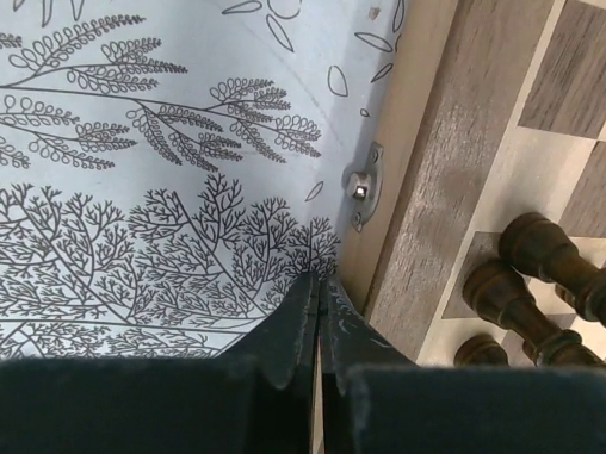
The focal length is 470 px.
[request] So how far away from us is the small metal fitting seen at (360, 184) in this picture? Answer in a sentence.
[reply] The small metal fitting seen at (360, 184) is at a depth of 13.4 cm.
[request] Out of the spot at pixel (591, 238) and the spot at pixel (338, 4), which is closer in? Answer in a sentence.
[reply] The spot at pixel (591, 238) and the spot at pixel (338, 4) differ in depth, and the closer of them is the spot at pixel (338, 4).
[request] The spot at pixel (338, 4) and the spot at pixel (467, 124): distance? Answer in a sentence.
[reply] The Euclidean distance from the spot at pixel (338, 4) to the spot at pixel (467, 124) measures 4.3 cm.
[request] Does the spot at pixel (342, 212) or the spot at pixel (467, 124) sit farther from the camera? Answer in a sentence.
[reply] Of the pair the spot at pixel (342, 212) and the spot at pixel (467, 124), the one farther out is the spot at pixel (342, 212).
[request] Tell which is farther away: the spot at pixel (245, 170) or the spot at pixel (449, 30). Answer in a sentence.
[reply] In this photo, of the spot at pixel (245, 170) and the spot at pixel (449, 30), the more distant one is the spot at pixel (245, 170).
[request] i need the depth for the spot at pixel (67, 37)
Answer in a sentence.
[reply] The spot at pixel (67, 37) is at a depth of 10.1 cm.
